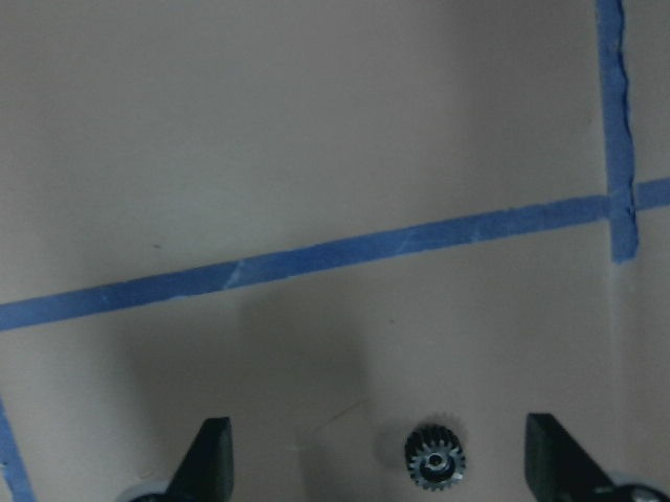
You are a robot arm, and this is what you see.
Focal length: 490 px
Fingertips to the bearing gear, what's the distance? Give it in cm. That's about 3.8 centimetres.
